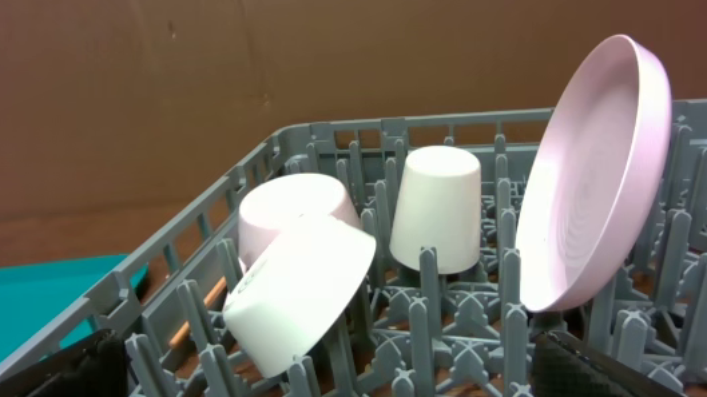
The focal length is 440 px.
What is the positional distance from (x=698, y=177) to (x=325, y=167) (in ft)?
1.230

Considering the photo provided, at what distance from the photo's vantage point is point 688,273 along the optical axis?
32.1cm

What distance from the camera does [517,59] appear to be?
21.32 inches

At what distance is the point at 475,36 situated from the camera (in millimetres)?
532

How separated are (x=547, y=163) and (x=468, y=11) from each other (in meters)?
0.248

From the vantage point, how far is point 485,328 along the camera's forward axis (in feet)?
1.055

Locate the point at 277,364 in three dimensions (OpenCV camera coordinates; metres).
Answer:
(-0.045, 0.096, 0.250)

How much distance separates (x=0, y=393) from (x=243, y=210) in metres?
0.318

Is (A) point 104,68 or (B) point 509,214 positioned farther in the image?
(A) point 104,68

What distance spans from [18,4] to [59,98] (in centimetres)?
12.6

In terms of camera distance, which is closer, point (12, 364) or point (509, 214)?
point (12, 364)

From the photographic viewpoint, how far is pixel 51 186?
661 mm

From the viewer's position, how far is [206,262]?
1.255 ft

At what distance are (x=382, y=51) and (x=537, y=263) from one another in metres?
0.336

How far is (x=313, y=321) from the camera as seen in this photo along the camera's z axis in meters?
0.242

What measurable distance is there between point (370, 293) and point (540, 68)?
0.368m

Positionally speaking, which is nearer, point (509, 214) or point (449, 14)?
point (509, 214)

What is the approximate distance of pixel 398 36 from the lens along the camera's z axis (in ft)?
1.762

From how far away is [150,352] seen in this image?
0.249 m

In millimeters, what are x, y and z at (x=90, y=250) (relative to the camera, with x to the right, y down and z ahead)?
(-347, 69, 550)

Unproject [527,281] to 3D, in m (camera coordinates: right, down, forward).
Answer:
(0.121, 0.058, 0.311)

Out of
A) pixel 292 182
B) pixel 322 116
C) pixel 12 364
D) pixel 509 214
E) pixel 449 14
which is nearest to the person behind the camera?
pixel 12 364

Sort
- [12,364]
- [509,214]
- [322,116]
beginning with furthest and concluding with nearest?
[322,116] → [509,214] → [12,364]
